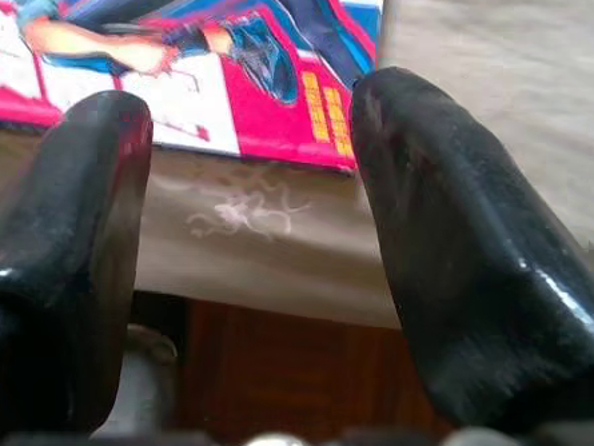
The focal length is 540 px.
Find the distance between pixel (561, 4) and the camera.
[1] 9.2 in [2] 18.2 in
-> 1
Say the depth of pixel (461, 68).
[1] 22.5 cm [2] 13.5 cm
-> 1
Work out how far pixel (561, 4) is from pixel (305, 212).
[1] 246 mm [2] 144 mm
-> 2
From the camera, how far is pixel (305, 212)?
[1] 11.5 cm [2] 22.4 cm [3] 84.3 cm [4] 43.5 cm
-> 2
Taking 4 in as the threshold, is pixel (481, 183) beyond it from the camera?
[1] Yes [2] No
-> 2
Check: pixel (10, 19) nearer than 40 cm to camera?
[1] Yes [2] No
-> 1
